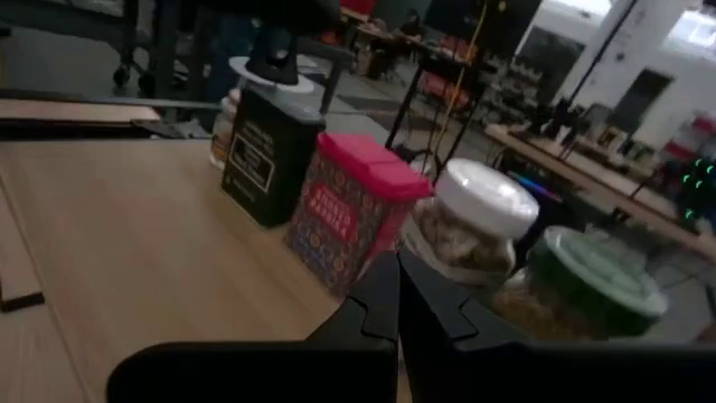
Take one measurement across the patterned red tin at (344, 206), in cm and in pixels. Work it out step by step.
Real span ≈ 9.0 cm
Opposite edges: (304, 262), (386, 149)
Span in the image = √((386 - 304)² + (262 - 149)²) = 140 px
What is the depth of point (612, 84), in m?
4.43
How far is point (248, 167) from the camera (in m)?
0.24
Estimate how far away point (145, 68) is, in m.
2.46
